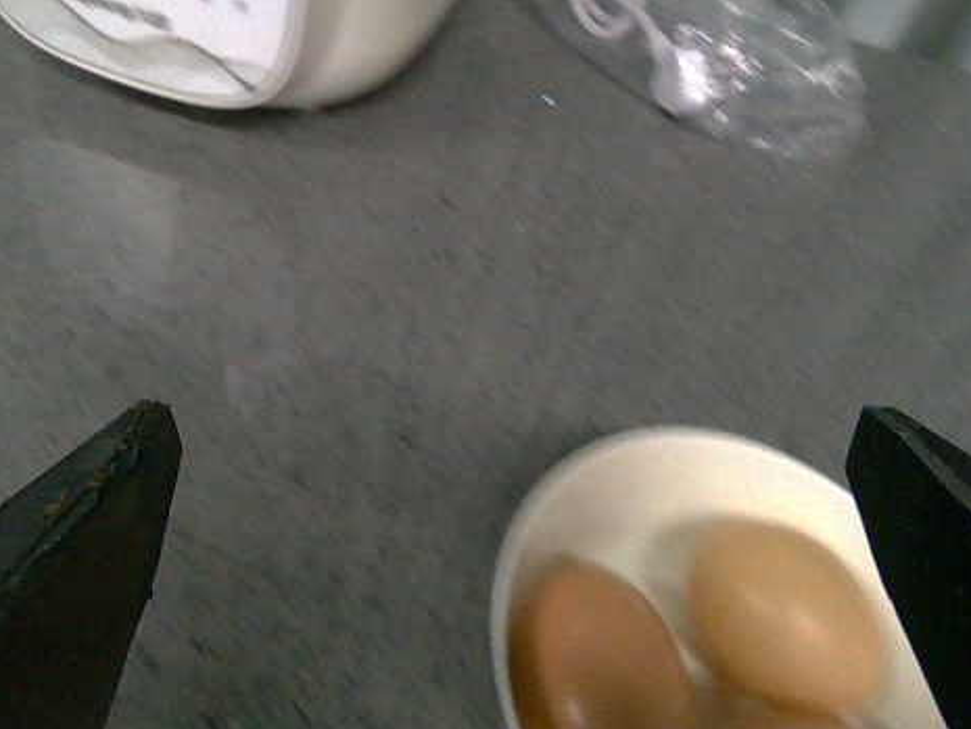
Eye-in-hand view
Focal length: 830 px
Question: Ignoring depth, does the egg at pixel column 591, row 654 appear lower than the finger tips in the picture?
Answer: Yes.

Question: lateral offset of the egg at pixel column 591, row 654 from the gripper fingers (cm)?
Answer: The lateral move that lines the hand up with the egg at pixel column 591, row 654 is 2.8 cm right.

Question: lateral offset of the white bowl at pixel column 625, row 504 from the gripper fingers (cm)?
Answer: The lateral move that lines the hand up with the white bowl at pixel column 625, row 504 is 4.5 cm right.

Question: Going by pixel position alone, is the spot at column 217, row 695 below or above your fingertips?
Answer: The spot at column 217, row 695 appears below the fingertips in the picture.

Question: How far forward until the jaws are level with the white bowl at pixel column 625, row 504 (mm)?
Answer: The approach-axis offset between the TCP and the white bowl at pixel column 625, row 504 is 83 mm.

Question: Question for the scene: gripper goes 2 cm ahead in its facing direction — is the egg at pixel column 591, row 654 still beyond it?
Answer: yes

